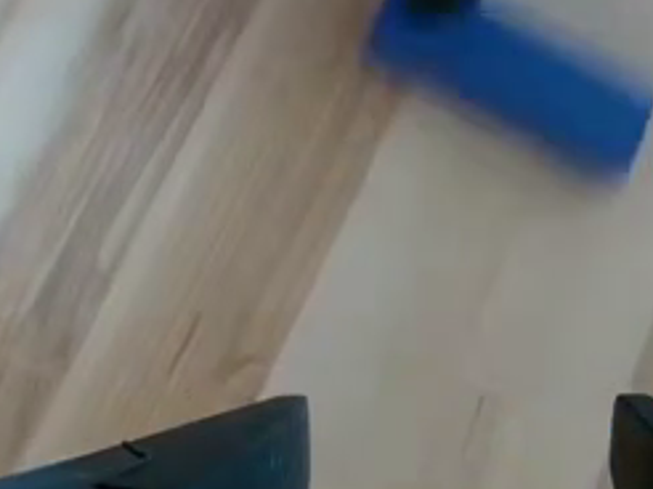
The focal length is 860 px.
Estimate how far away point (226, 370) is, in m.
0.213
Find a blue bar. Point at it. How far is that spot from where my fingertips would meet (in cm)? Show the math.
Where the fingertips would meet: pixel (462, 438), depth ≈ 11.0 cm
Blue bar: pixel (510, 75), depth ≈ 22.9 cm
Ahead = object depth - fingertip depth = 22.9 - 11.0 = 11.9 cm
Right of the fingertips ≈ 2.4 cm
Down from the fingertips ≈ -7.6 cm
Total distance = √(ahead² + right² + down²) = √(11.9² + 2.4² + (-7.6)²) = 14.3 cm
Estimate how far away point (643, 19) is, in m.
0.240
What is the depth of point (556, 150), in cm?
23.3
